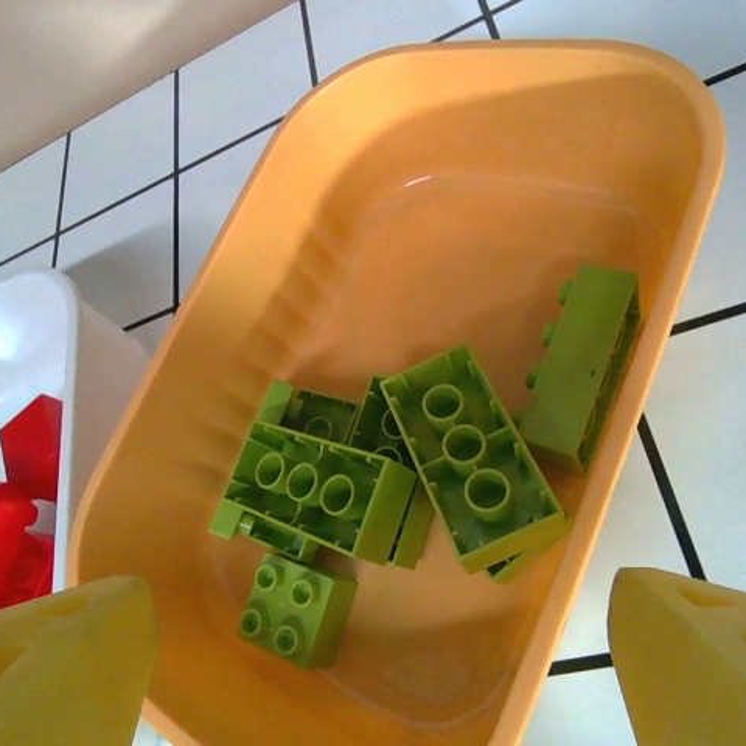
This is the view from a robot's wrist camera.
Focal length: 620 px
Estimate the left/right move needed to align the gripper with the orange tub near [490, 64].
Right 1.7 inches.

how far forward along the gripper's pointing direction is the orange tub near [490, 64] relative to the finger tips
7.0 inches.

